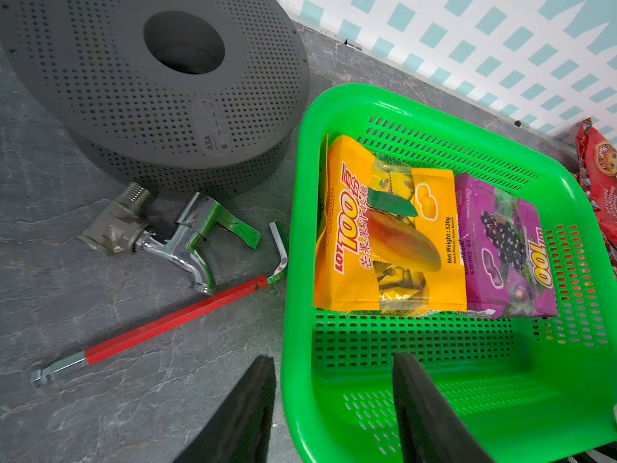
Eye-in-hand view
[request] do i go right to grab the chrome tap at (182, 245)?
A) Yes
B) No
[reply] B) No
[request] How far away along the pointing direction is the grey perforated disc at (148, 80) from the gripper fingertips?
A) 249 millimeters
B) 432 millimeters
C) 144 millimeters
[reply] C) 144 millimeters
[request] Which horizontal and vertical shift centers the end effector on the grey perforated disc at (148, 80)?
A) 128 millimeters left, 91 millimeters up
B) 128 millimeters right, 91 millimeters down
C) 128 millimeters left, 91 millimeters down
D) 128 millimeters right, 91 millimeters up
[reply] A) 128 millimeters left, 91 millimeters up
[request] Robot, how far forward along the gripper's pointing direction is the chrome tap at (182, 245) from your fingertips?
A) 346 millimeters
B) 610 millimeters
C) 196 millimeters
D) 111 millimeters
[reply] D) 111 millimeters
